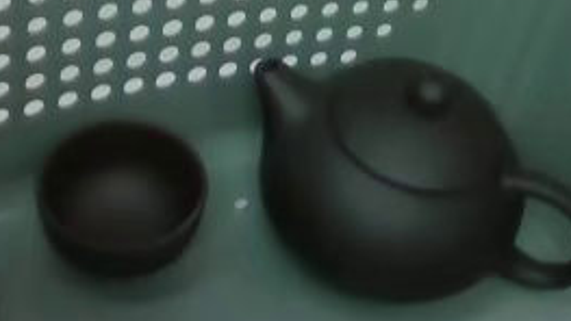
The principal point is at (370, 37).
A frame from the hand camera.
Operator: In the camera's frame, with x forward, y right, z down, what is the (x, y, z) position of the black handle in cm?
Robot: 41.4, 4.8, 7.1
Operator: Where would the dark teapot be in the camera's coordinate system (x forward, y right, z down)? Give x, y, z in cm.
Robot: 37.7, 0.8, 4.2
